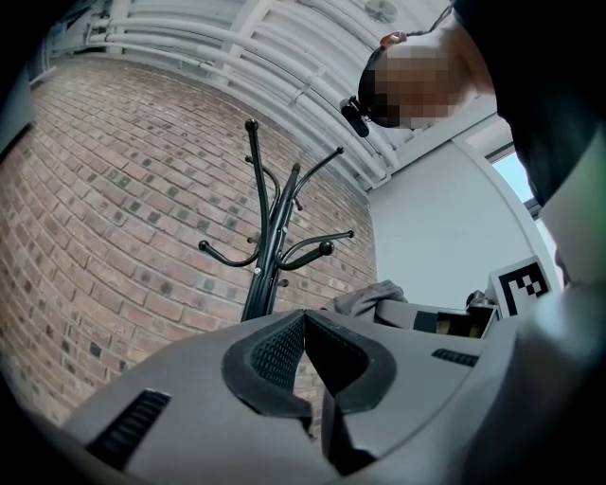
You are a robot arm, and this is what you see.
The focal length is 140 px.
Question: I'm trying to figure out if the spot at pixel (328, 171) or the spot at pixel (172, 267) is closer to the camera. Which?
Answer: the spot at pixel (172, 267)

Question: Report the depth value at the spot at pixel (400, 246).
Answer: 40.2 inches

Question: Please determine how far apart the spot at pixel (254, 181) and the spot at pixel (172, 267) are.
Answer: 19.6 inches

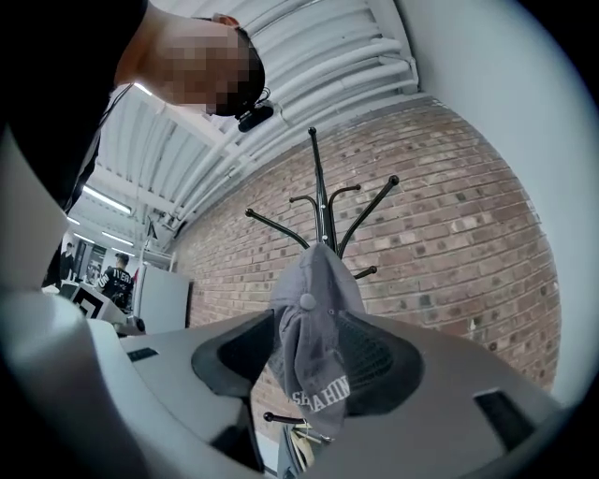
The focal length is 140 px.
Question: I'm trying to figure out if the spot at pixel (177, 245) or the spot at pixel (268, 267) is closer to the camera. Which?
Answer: the spot at pixel (268, 267)

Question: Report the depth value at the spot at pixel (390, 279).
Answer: 18.1 inches

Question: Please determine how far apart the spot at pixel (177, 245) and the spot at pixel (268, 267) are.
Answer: 119.9 inches

